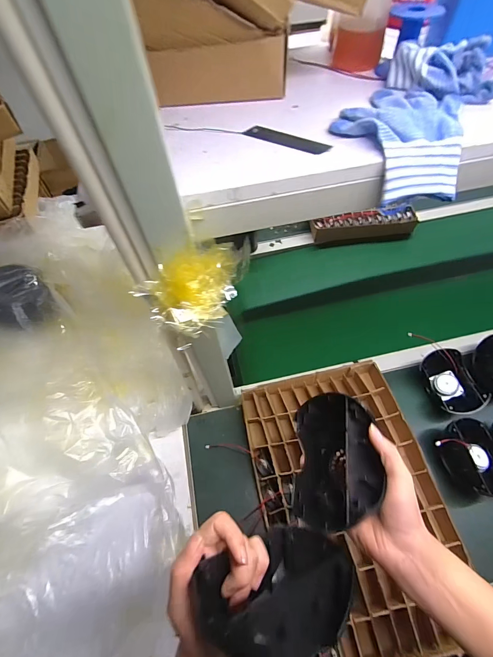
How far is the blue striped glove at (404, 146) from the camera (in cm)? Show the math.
Opposite edges: (327, 131), (463, 131)
Real size ~ 15.1 cm
Apparent size = 463 - 327 = 136 px
Focal length ~ 310 px
Distance = focal length * real size / apparent size = 310 * 15.1 / 136 = 34.4 cm
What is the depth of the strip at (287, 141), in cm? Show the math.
Opposite edges: (247, 129), (328, 151)
Real size ~ 9.2 cm
Apparent size = sqrt((328 - 247)**2 + (151 - 129)**2) = 84 px
Distance = focal length * real size / apparent size = 310 * 9.2 / 84 = 34.0 cm
